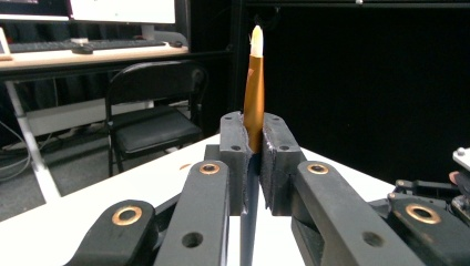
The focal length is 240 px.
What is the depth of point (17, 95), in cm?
120.5
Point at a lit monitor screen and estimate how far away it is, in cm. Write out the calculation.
Pixel: (121, 10)
Edges: (72, 12), (174, 12)
Size in the image = 174 − 72 = 102 px
True size ≈ 58.5 cm
Depth = focal length × true size ÷ size in the image = 240 × 58.5 ÷ 102 = 137.6 cm
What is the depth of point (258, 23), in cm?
139.1
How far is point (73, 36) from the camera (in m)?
1.665
